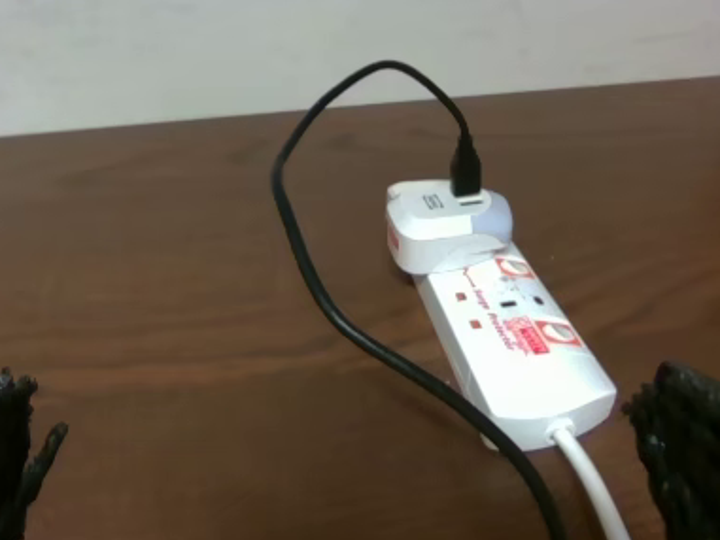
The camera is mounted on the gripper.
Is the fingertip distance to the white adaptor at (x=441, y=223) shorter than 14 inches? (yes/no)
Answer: yes
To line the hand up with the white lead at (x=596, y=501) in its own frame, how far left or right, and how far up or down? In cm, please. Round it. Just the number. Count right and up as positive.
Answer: [11, -14]
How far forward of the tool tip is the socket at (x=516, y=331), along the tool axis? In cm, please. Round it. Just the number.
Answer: 18
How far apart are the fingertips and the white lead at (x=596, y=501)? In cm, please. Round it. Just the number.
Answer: 20
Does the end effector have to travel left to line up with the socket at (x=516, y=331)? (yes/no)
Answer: no
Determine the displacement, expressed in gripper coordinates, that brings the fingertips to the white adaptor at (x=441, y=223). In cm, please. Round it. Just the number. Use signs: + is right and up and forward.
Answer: [6, -8, 23]
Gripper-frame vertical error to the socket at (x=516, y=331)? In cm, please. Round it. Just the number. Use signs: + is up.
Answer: -11
